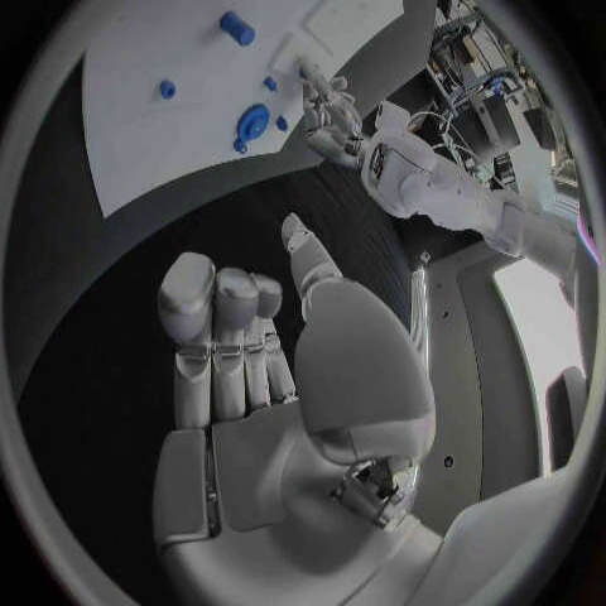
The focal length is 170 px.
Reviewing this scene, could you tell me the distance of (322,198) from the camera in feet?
4.116

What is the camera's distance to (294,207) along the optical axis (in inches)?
39.96

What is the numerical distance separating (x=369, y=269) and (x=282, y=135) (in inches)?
52.49

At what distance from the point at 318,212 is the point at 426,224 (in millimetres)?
2259

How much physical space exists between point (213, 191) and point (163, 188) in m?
0.134

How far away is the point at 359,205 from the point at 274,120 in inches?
68.46

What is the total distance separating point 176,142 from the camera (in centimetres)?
14.4

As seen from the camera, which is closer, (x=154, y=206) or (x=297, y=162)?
(x=154, y=206)

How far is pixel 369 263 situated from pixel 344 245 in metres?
0.374

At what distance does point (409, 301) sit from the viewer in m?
2.091

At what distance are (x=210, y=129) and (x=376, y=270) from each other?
1663 millimetres

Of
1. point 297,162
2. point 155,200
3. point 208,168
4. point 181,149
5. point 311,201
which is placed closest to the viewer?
point 181,149

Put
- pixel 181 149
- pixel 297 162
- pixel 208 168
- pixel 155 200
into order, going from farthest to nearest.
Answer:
pixel 297 162, pixel 208 168, pixel 155 200, pixel 181 149

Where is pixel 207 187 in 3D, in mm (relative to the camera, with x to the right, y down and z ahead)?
(-181, -185, 285)

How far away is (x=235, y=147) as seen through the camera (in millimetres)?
234

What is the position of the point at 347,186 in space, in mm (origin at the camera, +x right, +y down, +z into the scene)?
(544, -1021, 1665)

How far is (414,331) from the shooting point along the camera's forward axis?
178.1cm

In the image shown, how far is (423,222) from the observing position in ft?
7.330

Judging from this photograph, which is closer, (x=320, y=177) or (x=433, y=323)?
(x=320, y=177)

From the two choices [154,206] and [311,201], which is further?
[311,201]

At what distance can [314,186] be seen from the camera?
123.3 centimetres

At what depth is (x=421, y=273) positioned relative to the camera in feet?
7.812

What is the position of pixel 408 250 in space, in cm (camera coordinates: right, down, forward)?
(190.3, -71.6, 254.1)
